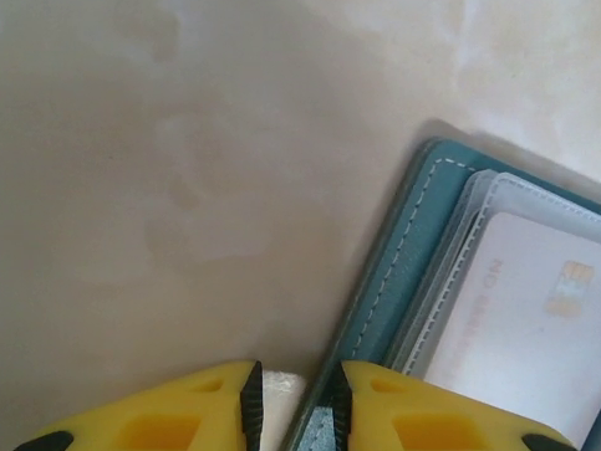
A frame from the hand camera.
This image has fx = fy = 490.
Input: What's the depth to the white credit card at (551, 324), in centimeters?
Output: Depth: 10 cm.
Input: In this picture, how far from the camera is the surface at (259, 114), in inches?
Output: Looks like 3 in.
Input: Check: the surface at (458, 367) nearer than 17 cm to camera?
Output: yep
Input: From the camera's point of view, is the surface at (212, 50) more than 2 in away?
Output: yep
